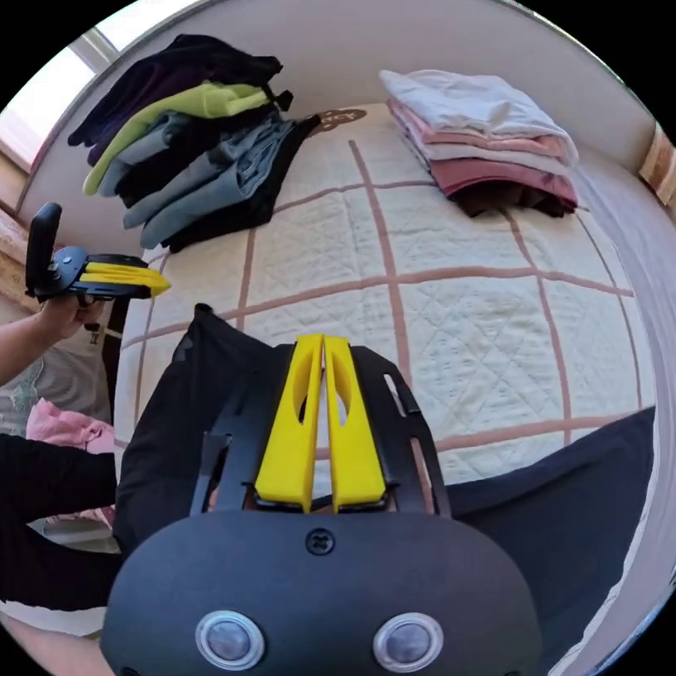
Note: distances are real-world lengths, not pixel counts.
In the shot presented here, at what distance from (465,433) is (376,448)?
0.158 meters

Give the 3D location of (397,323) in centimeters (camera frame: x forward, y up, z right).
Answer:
(22.7, 1.5, 5.9)

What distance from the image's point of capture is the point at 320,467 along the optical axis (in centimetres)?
19.9

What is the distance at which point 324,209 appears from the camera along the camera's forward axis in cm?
30.1

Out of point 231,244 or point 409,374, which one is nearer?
point 409,374

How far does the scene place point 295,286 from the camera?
266mm

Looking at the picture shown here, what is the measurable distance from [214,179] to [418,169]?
29.8 centimetres

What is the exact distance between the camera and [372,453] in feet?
0.218

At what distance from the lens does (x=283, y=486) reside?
5.5cm

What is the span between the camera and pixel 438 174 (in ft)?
0.831

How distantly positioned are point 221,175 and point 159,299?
21.7cm

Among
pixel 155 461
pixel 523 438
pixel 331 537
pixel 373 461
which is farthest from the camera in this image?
pixel 155 461

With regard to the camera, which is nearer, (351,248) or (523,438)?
(523,438)

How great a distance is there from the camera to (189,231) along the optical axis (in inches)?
12.39

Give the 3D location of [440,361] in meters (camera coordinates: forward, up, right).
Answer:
(0.205, -0.021, 0.097)

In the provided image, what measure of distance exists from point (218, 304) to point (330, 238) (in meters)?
0.168

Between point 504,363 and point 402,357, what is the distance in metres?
0.104

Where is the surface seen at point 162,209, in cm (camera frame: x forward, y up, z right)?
(26.7, 20.9, -26.4)

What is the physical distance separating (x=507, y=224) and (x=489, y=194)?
0.047 m

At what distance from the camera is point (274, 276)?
0.911 ft

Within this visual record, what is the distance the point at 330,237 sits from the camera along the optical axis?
0.923 ft

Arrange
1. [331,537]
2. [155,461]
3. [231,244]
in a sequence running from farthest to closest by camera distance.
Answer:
[231,244], [155,461], [331,537]

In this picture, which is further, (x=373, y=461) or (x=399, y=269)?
(x=399, y=269)
